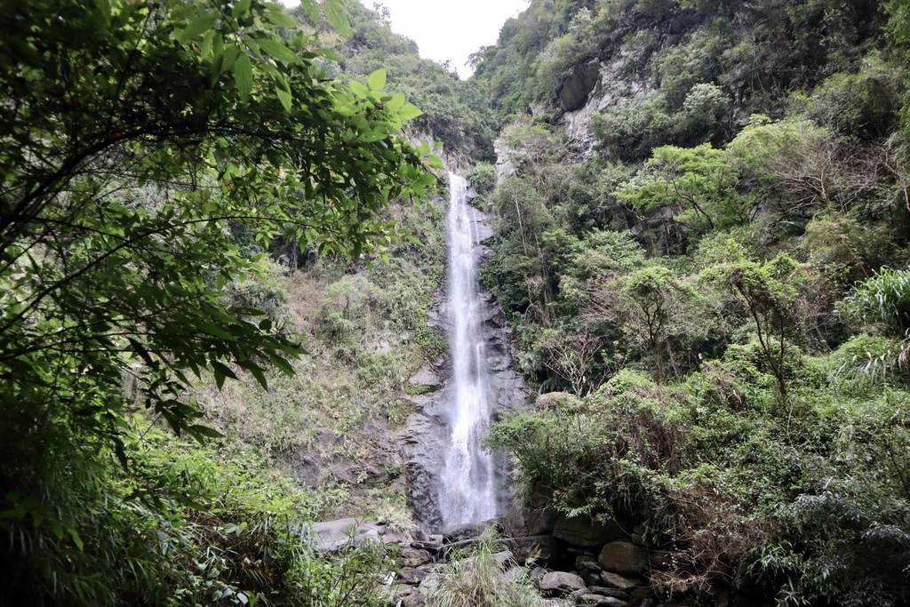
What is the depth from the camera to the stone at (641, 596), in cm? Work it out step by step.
Opposite edges: (629, 596), (656, 596)
True size across the view: about 32.7 cm
Size in pixels = 656 - 629 = 27 px
Focal length: about 470 px
Distance = focal length * true size / size in pixels = 470 * 32.7 / 27 = 569.2 cm
